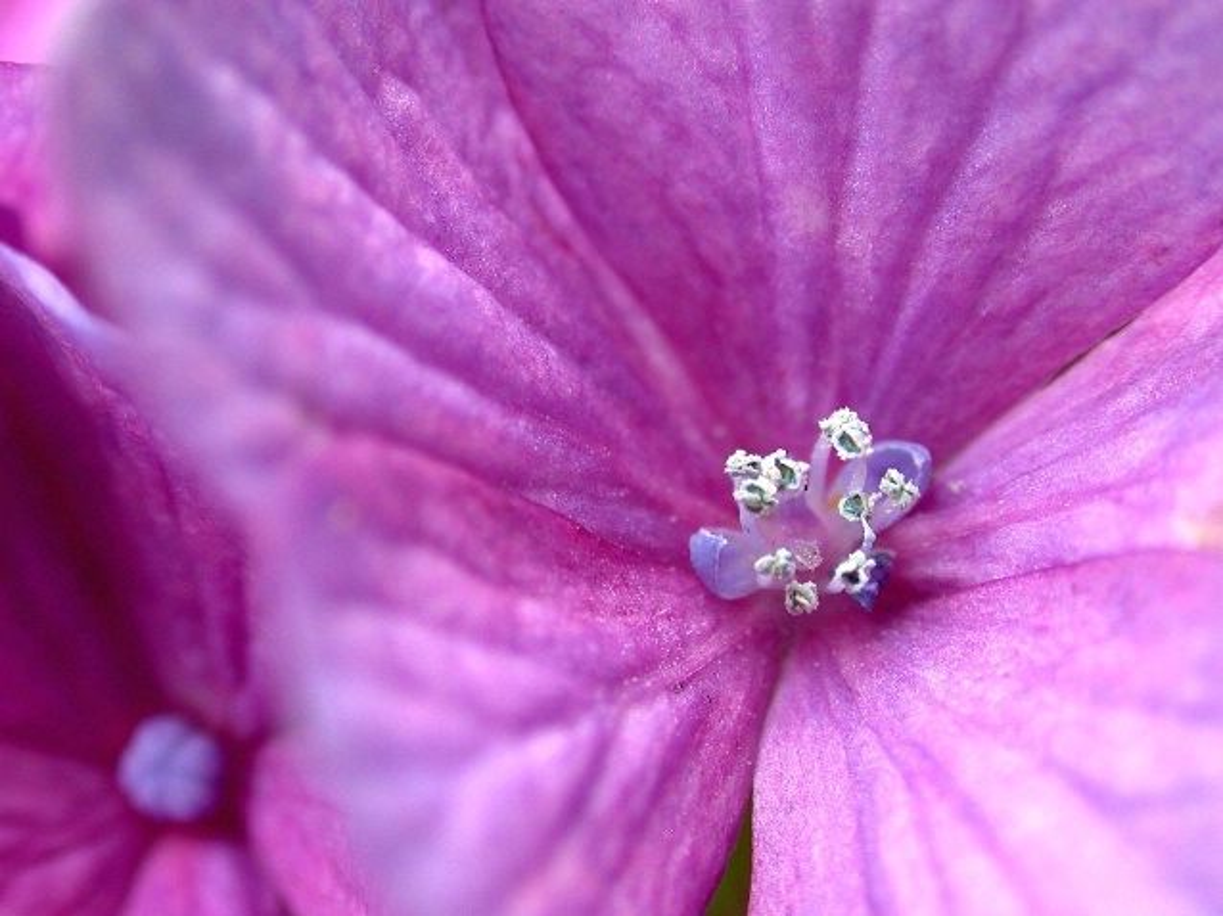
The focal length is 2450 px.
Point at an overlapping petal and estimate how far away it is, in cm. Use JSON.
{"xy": [518, 696], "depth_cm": 4.8}
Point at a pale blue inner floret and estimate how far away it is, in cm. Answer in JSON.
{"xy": [813, 518], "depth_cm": 5.8}
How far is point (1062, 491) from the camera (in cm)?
5.5
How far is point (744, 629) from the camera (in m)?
0.056
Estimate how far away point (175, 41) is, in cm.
4.5
